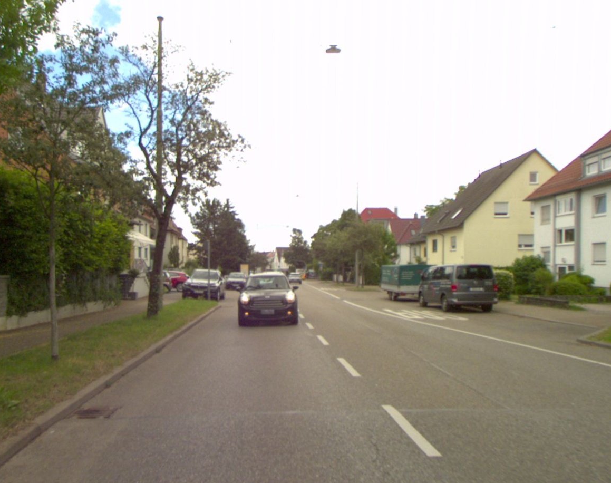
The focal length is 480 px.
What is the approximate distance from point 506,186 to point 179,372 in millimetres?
40335

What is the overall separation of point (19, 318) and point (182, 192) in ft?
16.9

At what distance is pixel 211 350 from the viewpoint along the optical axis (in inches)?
403

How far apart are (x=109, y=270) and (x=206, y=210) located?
52833 mm

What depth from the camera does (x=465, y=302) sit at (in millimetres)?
19491

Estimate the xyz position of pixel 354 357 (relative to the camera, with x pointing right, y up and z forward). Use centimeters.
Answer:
(87, -224, 929)

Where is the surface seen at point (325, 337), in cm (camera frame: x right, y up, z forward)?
(41, -241, 1201)

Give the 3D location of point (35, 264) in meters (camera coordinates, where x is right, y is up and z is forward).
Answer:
(-6.88, -0.58, 11.34)

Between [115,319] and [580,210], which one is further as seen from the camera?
[580,210]

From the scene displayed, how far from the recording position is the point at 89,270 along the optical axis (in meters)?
14.0

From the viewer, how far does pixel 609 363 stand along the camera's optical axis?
9.41 metres

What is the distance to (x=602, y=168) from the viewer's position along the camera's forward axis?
3019 centimetres

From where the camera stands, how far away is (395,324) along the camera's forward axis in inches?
615

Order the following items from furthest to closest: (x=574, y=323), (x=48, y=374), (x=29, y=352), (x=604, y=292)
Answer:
(x=604, y=292) > (x=574, y=323) > (x=29, y=352) > (x=48, y=374)

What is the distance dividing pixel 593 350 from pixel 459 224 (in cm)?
3273

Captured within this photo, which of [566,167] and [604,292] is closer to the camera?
[604,292]

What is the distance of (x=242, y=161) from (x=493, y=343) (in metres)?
8.79

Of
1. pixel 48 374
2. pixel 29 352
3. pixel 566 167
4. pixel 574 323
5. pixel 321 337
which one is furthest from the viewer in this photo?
pixel 566 167

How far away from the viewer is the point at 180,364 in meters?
8.58

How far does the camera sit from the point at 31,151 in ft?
19.6

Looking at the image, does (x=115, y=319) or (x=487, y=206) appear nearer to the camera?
(x=115, y=319)

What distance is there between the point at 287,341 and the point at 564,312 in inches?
496

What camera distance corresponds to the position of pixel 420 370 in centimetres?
814
